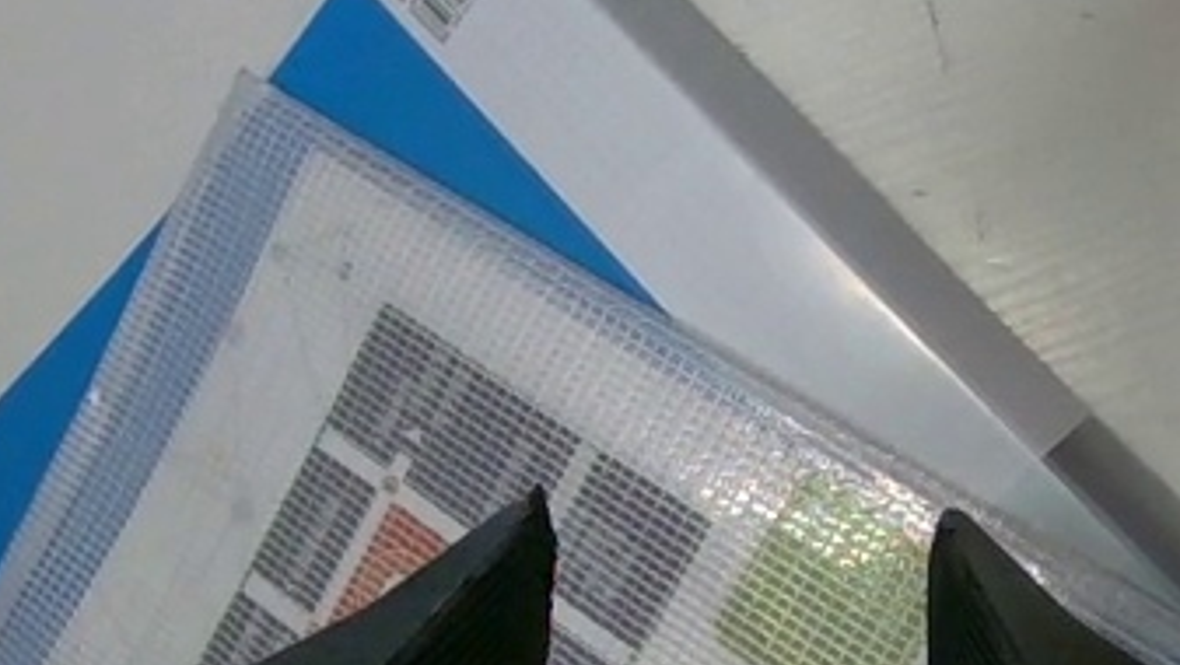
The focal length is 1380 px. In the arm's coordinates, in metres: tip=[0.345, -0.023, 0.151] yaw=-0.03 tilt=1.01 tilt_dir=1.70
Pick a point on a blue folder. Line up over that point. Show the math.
Blue folder: pixel (47, 428)
Where the gripper would land: (928, 530)
Gap right in the picture: about -0.216 m
Gap up in the picture: about 0.022 m
Picture right, in the arm's axes = (cos(yaw), sin(yaw)) = (cos(-0.03), sin(-0.03)) = (1.000, -0.030)
Picture up, in the arm's axes = (-sin(yaw), cos(yaw)) = (0.030, 1.000)
Move = gap right * picture right + gap up * picture up = -0.216 * (1.000, -0.030) + 0.022 * (0.030, 1.000) = (-0.215, 0.028) m
Goal = tip + move = (0.345, -0.023) + (-0.215, 0.028) = (0.130, 0.005) m
Distance to move = sqrt((-0.215)^2 + 0.028^2) = 0.217 m
Lined up to begin with (within 0.02 m)? 0.217 >= 0.02, so no
